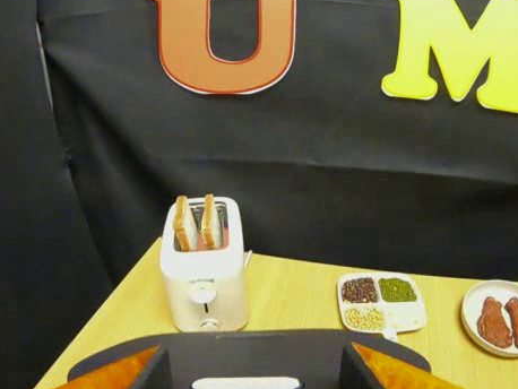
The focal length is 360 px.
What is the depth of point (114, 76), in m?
0.69
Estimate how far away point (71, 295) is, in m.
0.85
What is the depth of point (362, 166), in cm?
70.4
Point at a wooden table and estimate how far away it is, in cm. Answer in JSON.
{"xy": [304, 291], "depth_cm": 63.1}
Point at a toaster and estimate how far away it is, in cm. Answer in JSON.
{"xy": [204, 269], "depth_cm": 45.2}
